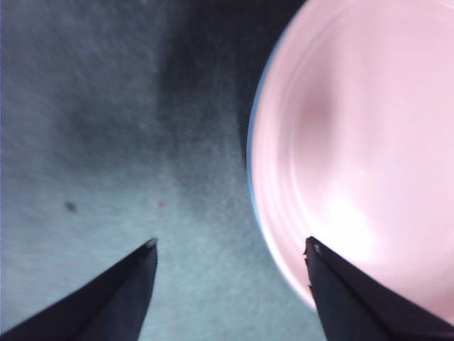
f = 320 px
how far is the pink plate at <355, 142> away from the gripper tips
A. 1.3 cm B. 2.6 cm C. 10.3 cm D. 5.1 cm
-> C
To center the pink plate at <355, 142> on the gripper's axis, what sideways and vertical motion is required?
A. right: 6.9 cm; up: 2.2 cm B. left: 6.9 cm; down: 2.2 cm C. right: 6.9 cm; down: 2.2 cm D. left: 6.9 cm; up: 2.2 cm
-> A
